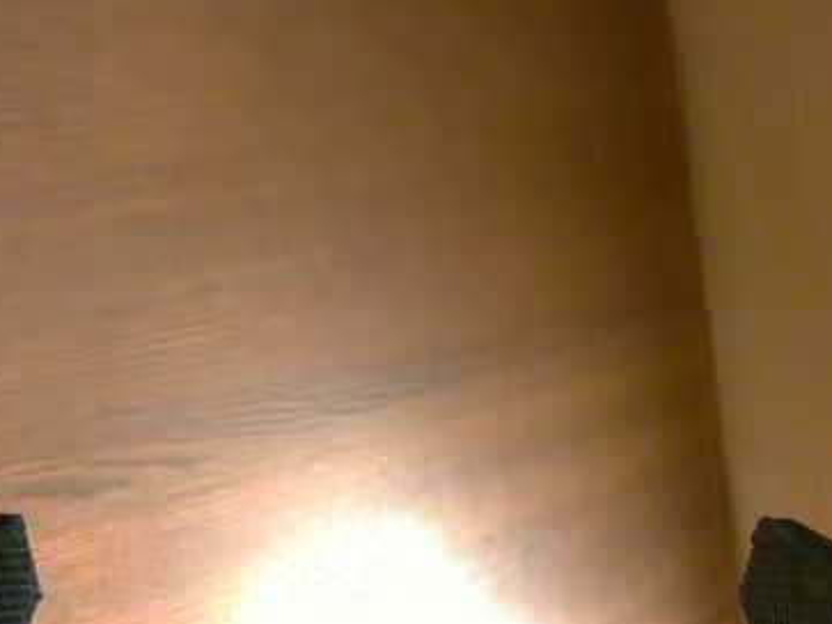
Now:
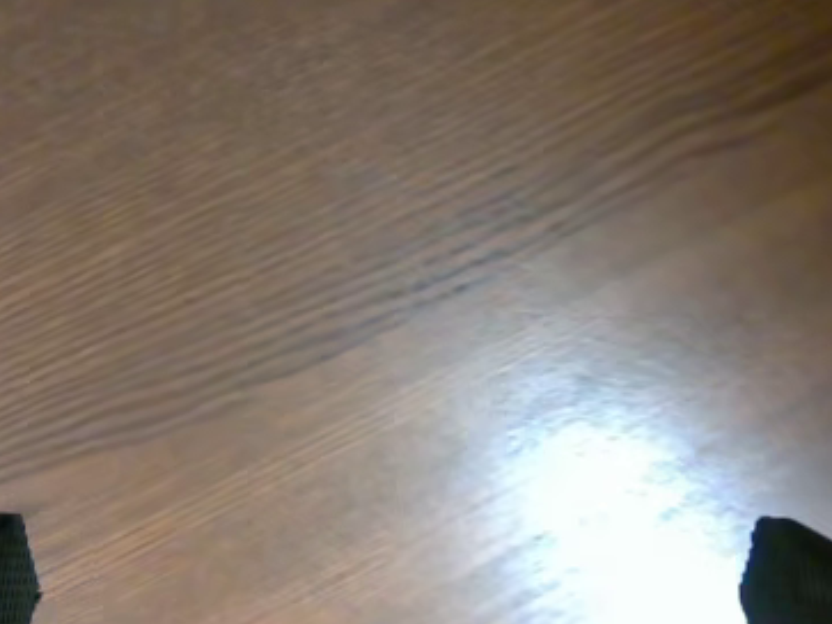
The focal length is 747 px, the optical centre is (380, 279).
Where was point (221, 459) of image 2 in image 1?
[302, 450]
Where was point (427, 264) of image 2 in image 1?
[434, 359]
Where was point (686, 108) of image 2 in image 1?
[568, 307]
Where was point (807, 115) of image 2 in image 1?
[622, 324]
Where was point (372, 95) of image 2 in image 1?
[427, 264]
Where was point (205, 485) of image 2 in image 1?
[289, 464]
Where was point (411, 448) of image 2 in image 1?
[405, 466]
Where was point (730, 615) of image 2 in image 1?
[556, 620]
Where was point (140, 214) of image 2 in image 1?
[302, 296]
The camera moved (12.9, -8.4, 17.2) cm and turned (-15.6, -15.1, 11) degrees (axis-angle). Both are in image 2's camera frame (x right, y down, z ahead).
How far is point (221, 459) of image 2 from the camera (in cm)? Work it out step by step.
Same point in image 1: (302, 450)
Lens distortion: small
Without the rotation = (302, 450) rotated by (15.6, 15.1, -11) degrees = (514, 237)
Disparity in x = 514 - 221 = 293 px
Pixels from centre = 514 - 380 = 134 px
Depth = (focal length · move right - pixels from centre · move ahead) / disparity = (747 · 12.9 - 134 · 17.2) / 293 = (9636.3 - 2304.8) / 293 = 7331.5 / 293 = 25.0 cm
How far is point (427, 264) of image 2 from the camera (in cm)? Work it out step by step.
Same point in image 1: (434, 359)
Lens distortion: small
Without the rotation = (434, 359) rotated by (15.6, 15.1, -11) degrees = (638, 120)
Disparity in x = 638 - 427 = 211 px
Pixels from centre = 638 - 380 = 258 px
Depth = (focal length · move right - pixels from centre · move ahead) / disparity = (747 · 12.9 - 258 · 17.2) / 211 = (9636.3 - 4437.6) / 211 = 5198.7 / 211 = 24.6 cm
